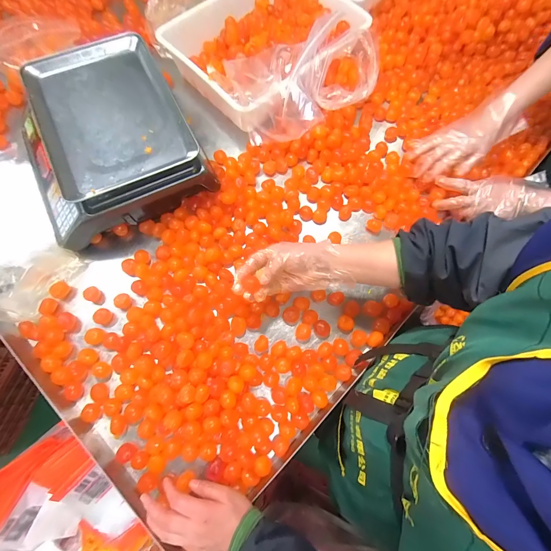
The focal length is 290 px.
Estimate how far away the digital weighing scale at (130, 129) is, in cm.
57.4
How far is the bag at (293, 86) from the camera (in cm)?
64.4
